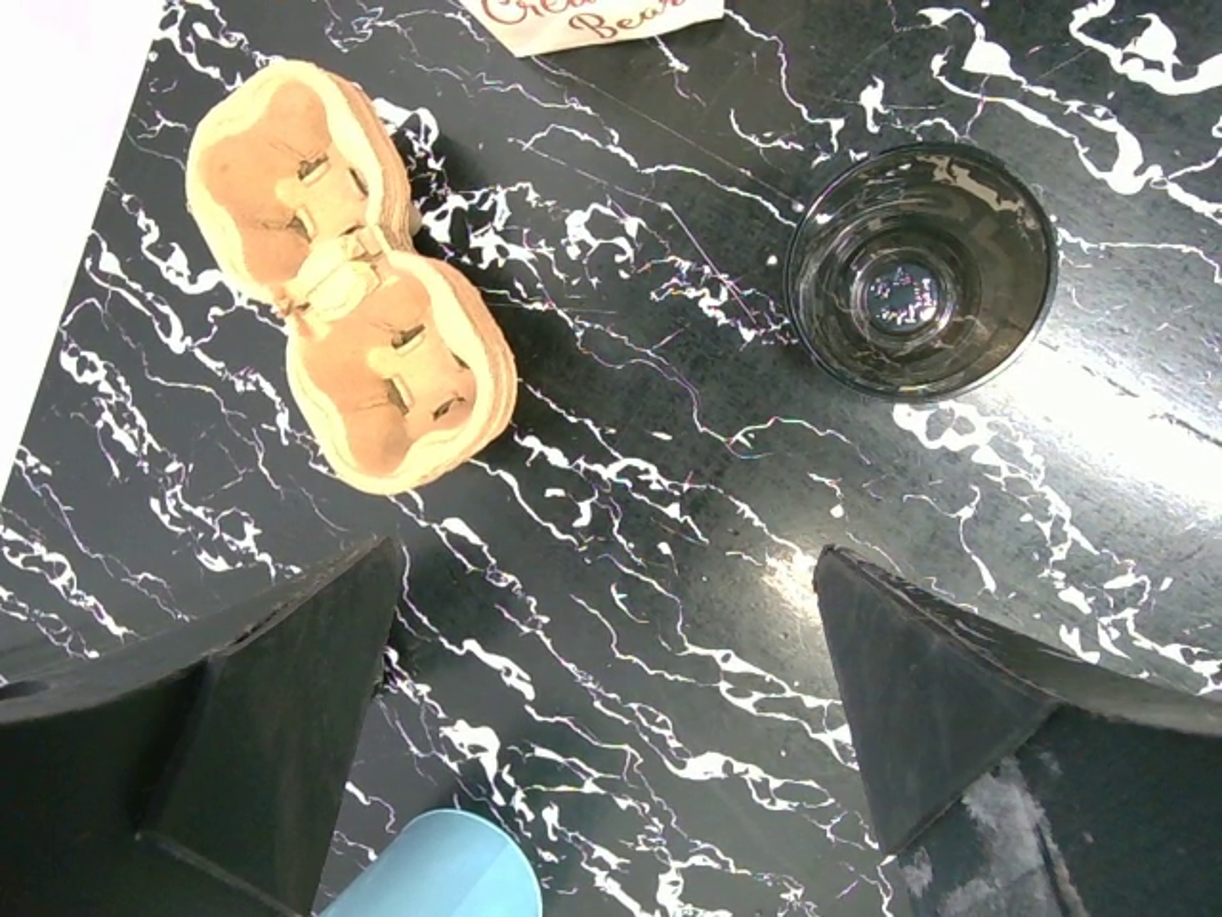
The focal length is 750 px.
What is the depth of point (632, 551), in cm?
40.2
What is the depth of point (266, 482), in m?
0.477
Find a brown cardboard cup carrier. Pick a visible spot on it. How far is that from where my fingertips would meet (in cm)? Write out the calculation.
Where the fingertips would meet: pixel (604, 562), depth ≈ 14.9 cm
Brown cardboard cup carrier: pixel (298, 191), depth ≈ 40.7 cm
Forward = object depth − fingertip depth = 40.7 − 14.9 = 25.8 cm
Right of the fingertips ≈ -17.2 cm
Down from the fingertips ≈ -17.0 cm
Straight-line distance = √(forward² + right² + down²) = √(25.8² + (-17.2)² + (-17.0)²) = 35.4 cm
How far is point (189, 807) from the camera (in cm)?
7.9
